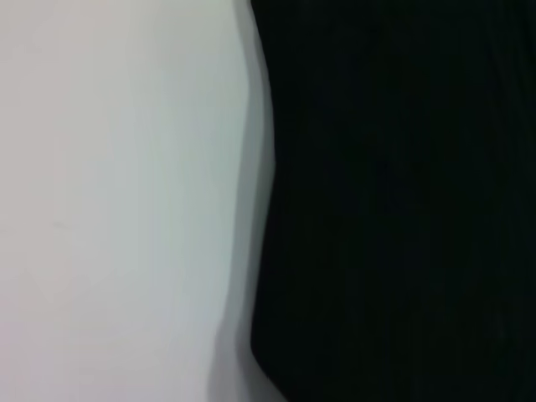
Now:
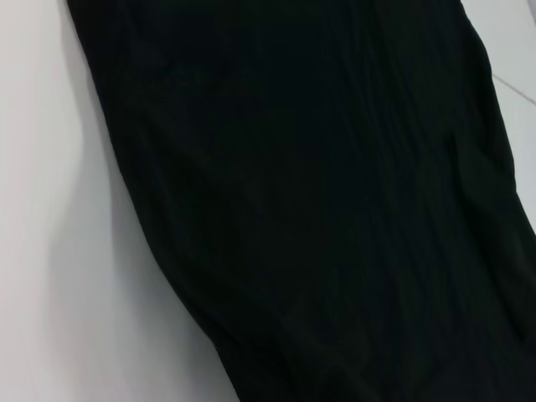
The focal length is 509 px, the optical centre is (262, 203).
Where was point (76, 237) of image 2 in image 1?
[246, 189]
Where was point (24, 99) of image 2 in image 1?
[205, 58]
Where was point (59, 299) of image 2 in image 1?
[232, 244]
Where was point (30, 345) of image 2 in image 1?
[209, 282]
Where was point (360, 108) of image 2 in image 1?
[505, 85]
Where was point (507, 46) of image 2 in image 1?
out of view
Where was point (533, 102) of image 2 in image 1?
out of view
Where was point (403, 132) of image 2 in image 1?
out of view
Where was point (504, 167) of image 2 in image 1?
out of view
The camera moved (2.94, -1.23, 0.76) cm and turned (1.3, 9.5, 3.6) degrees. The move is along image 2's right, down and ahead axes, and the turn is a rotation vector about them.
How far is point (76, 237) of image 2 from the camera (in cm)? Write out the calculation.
Match in image 1: (246, 189)
Lens distortion: small
Corrected for the turn = (246, 189) rotated by (-1.3, -9.5, -3.6) degrees = (160, 204)
Shift in x = 160 − 76 = 84 px
Pixels from centre = 160 − 262 = -102 px
Depth = (focal length × move right − pixels from centre × move ahead) ÷ shift = (509 × 2.94 − (-102) × 0.76) ÷ 84 = (1496.46 − (-77.52)) ÷ 84 = 1573.98 ÷ 84 = 18.7 cm
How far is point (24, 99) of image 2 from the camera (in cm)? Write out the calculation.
Match in image 1: (205, 58)
Lens distortion: small
Corrected for the turn = (205, 58) rotated by (-1.3, -9.5, -3.6) degrees = (109, 72)
Shift in x = 109 − 24 = 85 px
Pixels from centre = 109 − 262 = -153 px
Depth = (focal length × move right − pixels from centre × move ahead) ÷ shift = (509 × 2.94 − (-153) × 0.76) ÷ 85 = (1496.46 − (-116.28)) ÷ 85 = 1612.74 ÷ 85 = 19.0 cm
